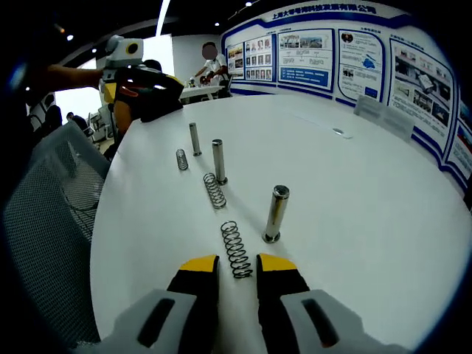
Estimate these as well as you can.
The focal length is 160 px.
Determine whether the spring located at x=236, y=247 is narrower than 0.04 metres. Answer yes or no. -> Yes.
